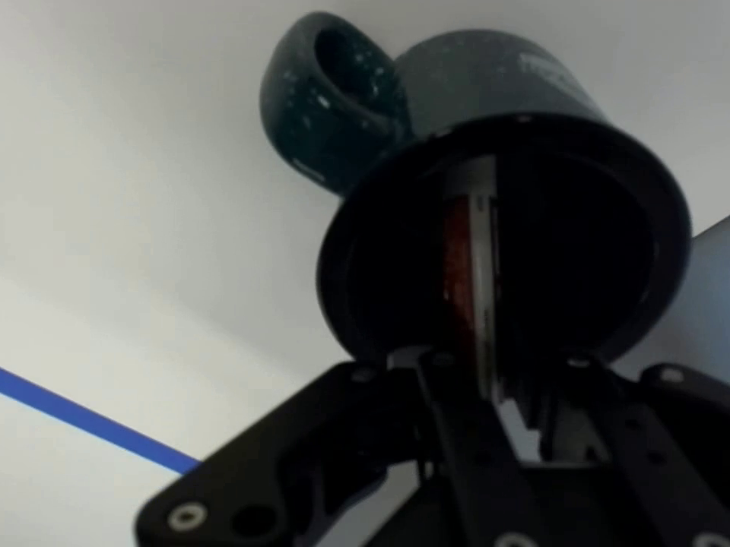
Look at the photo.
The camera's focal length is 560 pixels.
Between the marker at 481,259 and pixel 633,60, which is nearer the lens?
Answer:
The marker at 481,259, by the look of it.
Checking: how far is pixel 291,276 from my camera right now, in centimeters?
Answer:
28.3 centimeters from the camera.
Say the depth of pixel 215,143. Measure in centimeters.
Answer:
23.7 centimeters or so.
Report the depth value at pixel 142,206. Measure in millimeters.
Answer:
The camera is 258 millimeters from pixel 142,206.
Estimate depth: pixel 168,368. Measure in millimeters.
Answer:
Maybe 330 millimeters.
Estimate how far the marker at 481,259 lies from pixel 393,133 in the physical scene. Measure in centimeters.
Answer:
4.4 centimeters or so.
